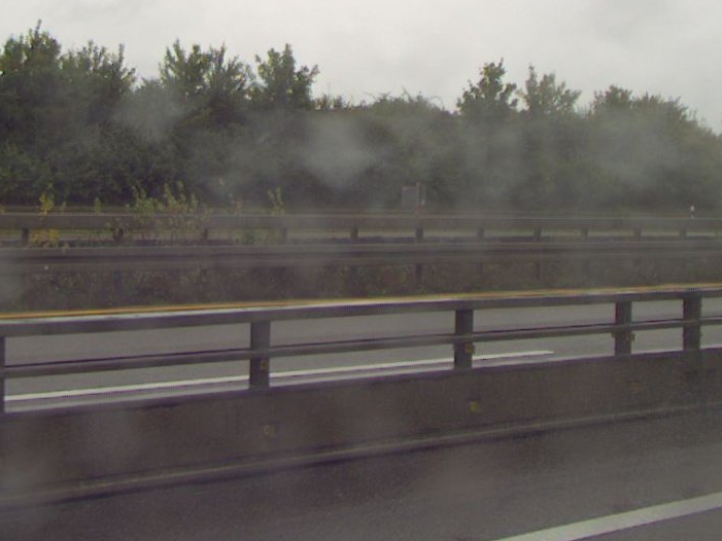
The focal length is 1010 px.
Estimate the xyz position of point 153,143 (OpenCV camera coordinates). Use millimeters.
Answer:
(-8535, -5004, 40814)

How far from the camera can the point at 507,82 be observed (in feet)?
181

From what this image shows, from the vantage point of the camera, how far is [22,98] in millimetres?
38554

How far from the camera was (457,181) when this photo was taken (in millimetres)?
51097

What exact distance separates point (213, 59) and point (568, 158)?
840 inches

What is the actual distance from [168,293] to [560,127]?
154 ft

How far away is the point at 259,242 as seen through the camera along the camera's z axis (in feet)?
46.9

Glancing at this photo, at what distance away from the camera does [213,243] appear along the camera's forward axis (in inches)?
545

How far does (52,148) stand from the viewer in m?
37.6

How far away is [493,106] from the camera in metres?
55.5

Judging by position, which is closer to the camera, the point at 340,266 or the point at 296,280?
the point at 296,280

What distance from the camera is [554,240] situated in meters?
18.1

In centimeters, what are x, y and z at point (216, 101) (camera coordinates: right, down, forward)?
(-639, -720, 4408)

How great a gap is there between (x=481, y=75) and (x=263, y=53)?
1382cm

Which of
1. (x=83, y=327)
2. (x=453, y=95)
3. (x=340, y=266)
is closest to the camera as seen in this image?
(x=83, y=327)

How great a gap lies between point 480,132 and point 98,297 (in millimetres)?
41178

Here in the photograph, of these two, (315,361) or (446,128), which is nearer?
(315,361)

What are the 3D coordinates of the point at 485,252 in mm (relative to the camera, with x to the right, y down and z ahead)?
(1960, -307, 16956)

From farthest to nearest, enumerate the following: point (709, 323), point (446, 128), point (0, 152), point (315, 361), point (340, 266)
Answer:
point (446, 128)
point (0, 152)
point (340, 266)
point (315, 361)
point (709, 323)

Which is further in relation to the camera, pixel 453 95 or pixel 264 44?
pixel 453 95

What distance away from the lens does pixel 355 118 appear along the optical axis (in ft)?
153

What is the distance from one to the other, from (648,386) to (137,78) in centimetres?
3884

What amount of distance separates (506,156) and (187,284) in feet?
134
